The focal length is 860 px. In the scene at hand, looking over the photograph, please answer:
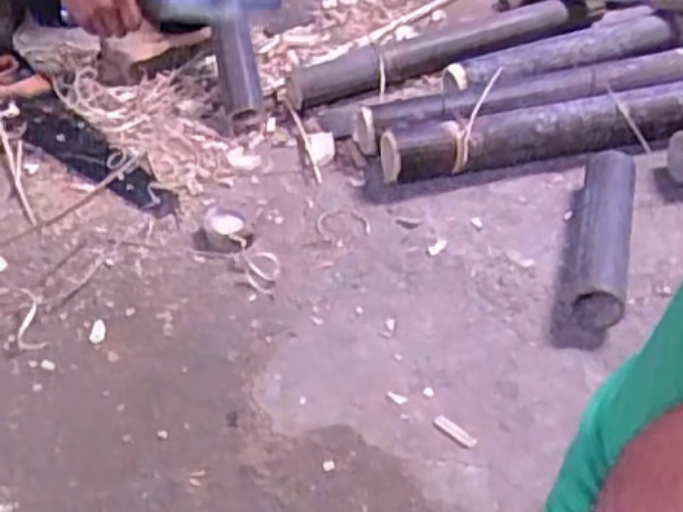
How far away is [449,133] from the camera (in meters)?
1.115

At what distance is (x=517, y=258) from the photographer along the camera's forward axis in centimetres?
102.2

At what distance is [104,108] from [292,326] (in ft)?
1.644

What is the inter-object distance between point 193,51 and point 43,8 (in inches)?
13.27

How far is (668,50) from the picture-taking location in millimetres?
1239

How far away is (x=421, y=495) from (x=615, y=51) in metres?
0.761

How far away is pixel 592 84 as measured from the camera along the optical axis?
118.1 centimetres

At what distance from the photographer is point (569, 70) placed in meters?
1.222

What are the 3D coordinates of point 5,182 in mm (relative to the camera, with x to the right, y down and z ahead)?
(-440, -96, 1121)

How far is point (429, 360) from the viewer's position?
911 mm

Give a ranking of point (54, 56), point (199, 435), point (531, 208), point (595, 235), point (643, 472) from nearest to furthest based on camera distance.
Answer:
point (643, 472) → point (199, 435) → point (595, 235) → point (531, 208) → point (54, 56)

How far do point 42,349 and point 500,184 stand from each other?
595 millimetres

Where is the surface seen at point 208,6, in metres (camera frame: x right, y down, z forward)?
(-0.193, -0.363, 1.252)

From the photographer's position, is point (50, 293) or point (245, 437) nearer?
point (245, 437)

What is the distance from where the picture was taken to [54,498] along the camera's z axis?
31.81 inches

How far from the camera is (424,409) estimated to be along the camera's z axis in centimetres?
86.3

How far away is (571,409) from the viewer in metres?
0.864

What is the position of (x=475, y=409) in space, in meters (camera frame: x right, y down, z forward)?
(0.134, 0.154, 0.865)

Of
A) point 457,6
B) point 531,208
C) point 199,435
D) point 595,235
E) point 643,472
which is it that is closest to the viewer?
point 643,472

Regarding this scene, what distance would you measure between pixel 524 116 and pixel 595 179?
0.439 ft

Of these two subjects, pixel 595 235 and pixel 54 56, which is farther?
pixel 54 56

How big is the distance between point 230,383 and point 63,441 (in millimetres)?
173

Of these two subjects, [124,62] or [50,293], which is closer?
[50,293]
